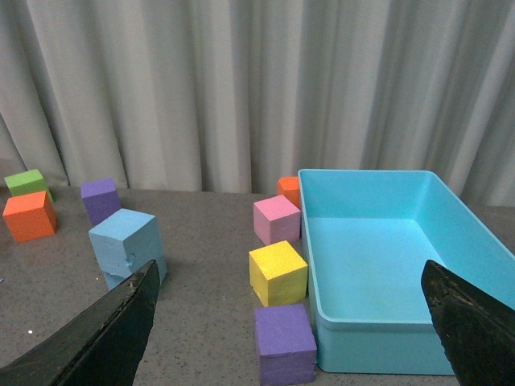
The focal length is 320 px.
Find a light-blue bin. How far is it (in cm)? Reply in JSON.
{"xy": [374, 224], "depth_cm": 60.0}
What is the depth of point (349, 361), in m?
0.336
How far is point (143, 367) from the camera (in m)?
0.361
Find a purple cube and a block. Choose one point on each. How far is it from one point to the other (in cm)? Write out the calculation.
Purple cube: pixel (285, 339), depth: about 32.4 cm
Block: pixel (29, 213), depth: about 54.5 cm
Difference in the image plane: about 43.6 cm
Depth difference = 54.5 - 32.4 = 22.1 cm
Straight-line distance = sqrt(difference in the image plane^2 + depth difference^2) = sqrt(43.6^2 + 22.1^2) = 48.9 cm
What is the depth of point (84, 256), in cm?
52.8
